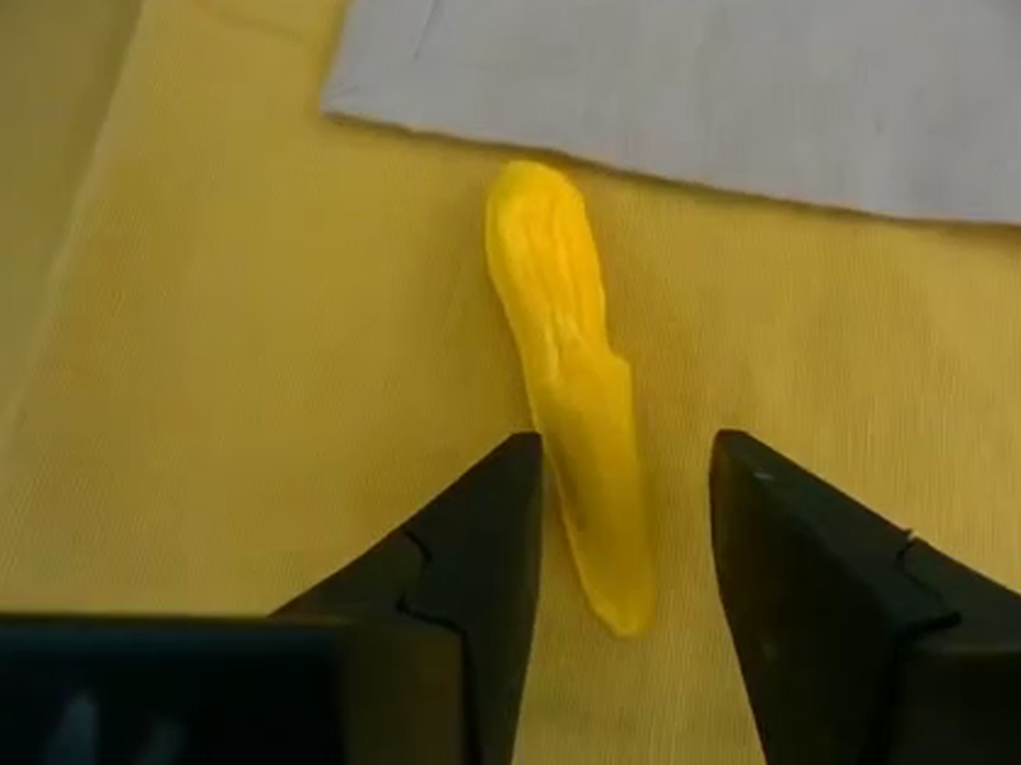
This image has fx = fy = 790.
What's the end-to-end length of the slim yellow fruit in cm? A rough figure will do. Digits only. 7
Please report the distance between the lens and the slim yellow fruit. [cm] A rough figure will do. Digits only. 11
